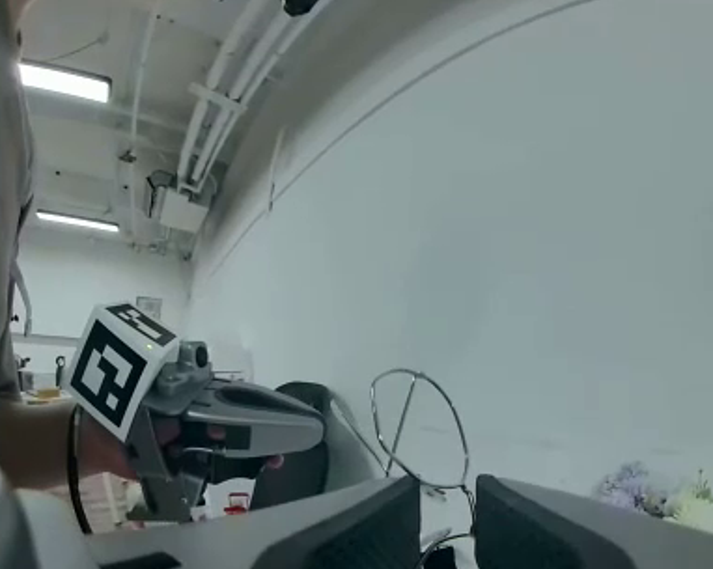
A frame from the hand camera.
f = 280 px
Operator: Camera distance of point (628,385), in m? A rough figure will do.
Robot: about 0.26 m
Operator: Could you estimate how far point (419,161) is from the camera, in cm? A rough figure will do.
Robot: about 73 cm
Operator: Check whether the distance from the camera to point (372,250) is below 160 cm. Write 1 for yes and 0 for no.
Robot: 1
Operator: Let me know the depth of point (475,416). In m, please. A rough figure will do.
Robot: about 0.46 m
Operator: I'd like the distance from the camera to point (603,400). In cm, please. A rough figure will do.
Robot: about 28 cm
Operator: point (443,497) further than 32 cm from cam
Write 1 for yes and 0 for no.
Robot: 1
